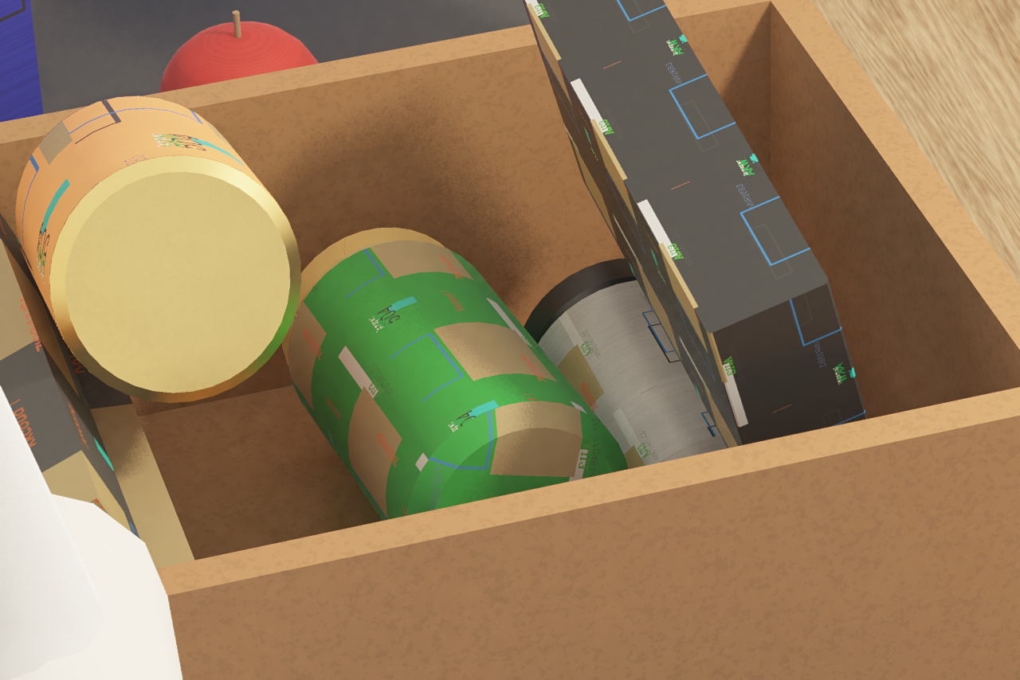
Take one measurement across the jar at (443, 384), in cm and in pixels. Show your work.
Actual size ≈ 7.1 cm
Endpoints: (343, 463), (521, 324)
Size in the image = √((521 − 343)² + (463 − 324)²) = 226 px
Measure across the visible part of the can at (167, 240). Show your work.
Actual size ≈ 7.2 cm
Endpoints: (52, 317), (258, 180)
Size in the image = √((258 − 52)² + (317 − 180)²) = 247 px
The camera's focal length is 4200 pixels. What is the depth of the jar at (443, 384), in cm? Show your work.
Depth = focal length × actual size / size in the image = 4200 × 7.1 / 226 = 131.9 cm
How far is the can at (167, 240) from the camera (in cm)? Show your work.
Depth = focal length × actual size / size in the image = 4200 × 7.2 / 247 = 122.4 cm
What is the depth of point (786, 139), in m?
1.420
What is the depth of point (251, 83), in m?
1.374
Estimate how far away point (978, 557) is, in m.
1.234
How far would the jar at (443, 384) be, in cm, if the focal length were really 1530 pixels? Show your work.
Depth = focal length × actual size / size in the image = 1530 × 7.1 / 226 = 48.1 cm
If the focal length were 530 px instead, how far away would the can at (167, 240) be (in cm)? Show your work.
Depth = focal length × actual size / size in the image = 530 × 7.2 / 247 = 15.4 cm
